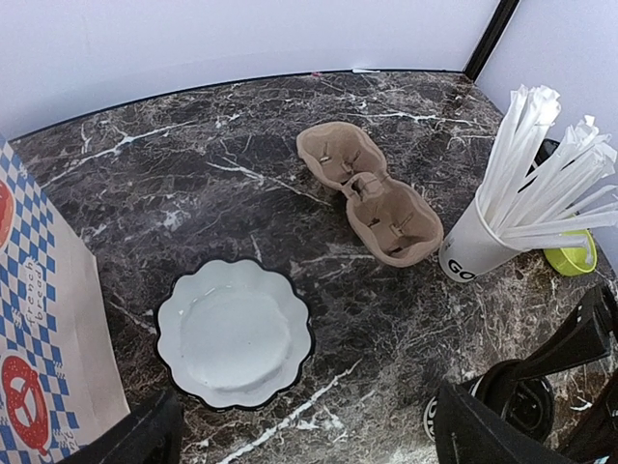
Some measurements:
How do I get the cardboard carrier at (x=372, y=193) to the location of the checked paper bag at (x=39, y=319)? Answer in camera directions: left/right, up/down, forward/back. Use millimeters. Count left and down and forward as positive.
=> (256, 103, -207)
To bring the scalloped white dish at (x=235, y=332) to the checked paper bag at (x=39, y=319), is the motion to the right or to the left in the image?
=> left
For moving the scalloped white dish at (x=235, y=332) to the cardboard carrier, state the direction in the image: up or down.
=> up
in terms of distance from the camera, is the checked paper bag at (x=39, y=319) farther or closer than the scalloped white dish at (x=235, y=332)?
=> closer
